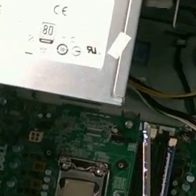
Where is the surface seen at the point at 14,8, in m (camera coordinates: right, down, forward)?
(-0.048, -0.053, 0.195)

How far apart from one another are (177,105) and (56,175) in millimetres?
146

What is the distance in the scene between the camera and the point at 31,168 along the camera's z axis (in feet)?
1.091

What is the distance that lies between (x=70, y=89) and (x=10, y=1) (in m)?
0.063

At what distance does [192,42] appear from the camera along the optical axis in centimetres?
34.0

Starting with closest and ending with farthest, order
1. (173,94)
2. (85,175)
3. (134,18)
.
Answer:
(134,18), (173,94), (85,175)

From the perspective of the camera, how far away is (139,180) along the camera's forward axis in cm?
32.4

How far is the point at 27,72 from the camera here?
19.3cm

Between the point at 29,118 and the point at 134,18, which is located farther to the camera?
the point at 29,118

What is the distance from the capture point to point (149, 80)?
341 mm

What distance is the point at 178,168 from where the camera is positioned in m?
0.320

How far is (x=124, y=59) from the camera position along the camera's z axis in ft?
0.625

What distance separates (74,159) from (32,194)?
57mm

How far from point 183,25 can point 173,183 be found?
7.09 inches

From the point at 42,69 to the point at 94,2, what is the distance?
0.165 feet

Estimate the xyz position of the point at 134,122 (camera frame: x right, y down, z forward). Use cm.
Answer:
(3.8, 2.6, 33.0)

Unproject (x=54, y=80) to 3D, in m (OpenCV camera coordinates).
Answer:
(-0.025, -0.010, 0.192)

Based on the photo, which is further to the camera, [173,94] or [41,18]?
[173,94]

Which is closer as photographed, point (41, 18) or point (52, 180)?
point (41, 18)

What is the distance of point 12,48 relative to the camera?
194 mm

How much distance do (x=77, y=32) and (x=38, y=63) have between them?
0.094 feet

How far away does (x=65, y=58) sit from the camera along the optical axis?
0.192 meters

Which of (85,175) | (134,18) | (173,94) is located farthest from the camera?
(85,175)
